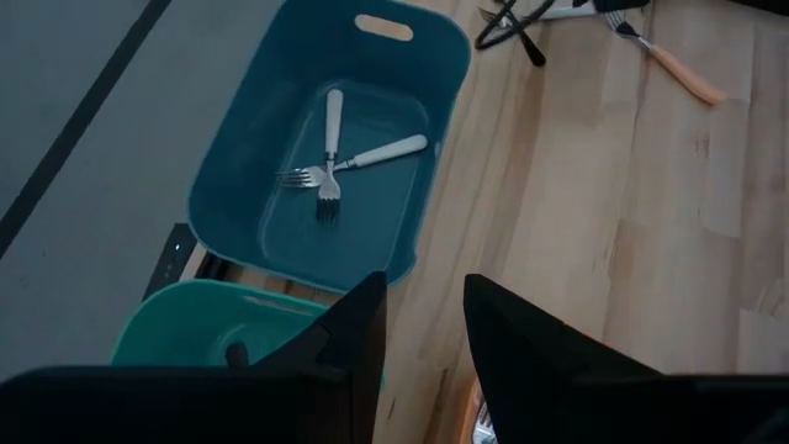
L/R of the fork at pixel (x=327, y=211) w.r.t. gripper: left
alignment offset from the gripper axis to the teal bin at pixel (x=398, y=74): left by 10 millimeters, then up by 63 millimeters
the teal bin at pixel (x=398, y=74) depth (from camera): 457 millimeters
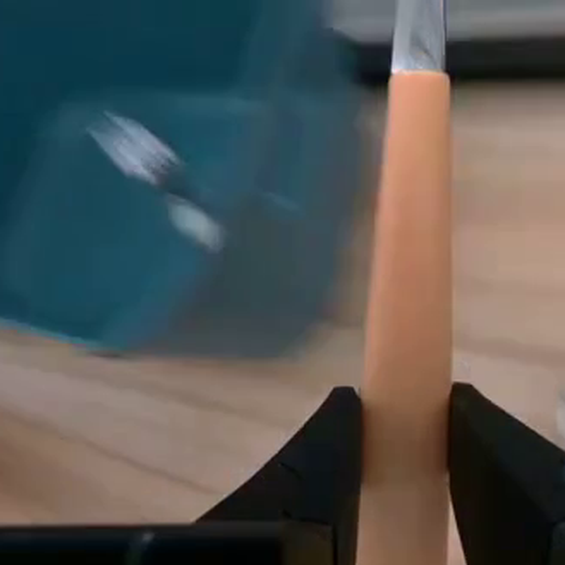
alignment offset from the gripper axis to the pale tan fork handle at pixel (x=407, y=337): left by 2 millimeters, then up by 17 millimeters
the pale tan fork handle at pixel (x=407, y=337) depth (from camera): 99 millimeters
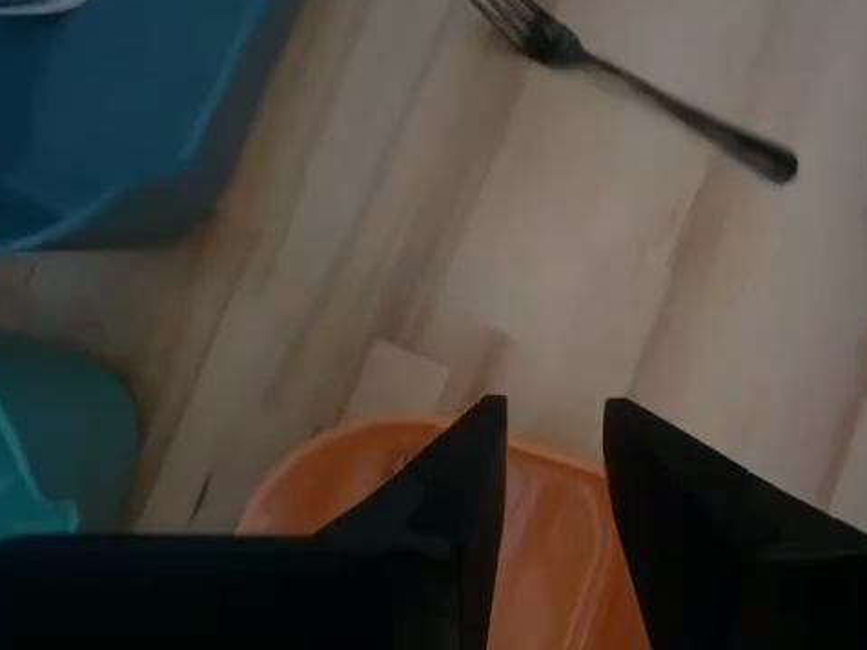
alignment offset from the gripper axis to the teal bin at pixel (x=31, y=441): left by 153 millimeters, then down by 35 millimeters
the teal bin at pixel (x=31, y=441) depth (from camera): 173 millimeters
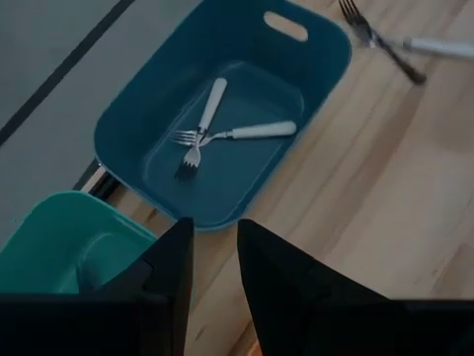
alignment offset from the gripper axis to the teal bin at pixel (x=76, y=242): left by 154 millimeters, then down by 152 millimeters
the teal bin at pixel (x=76, y=242) depth (from camera): 397 millimeters
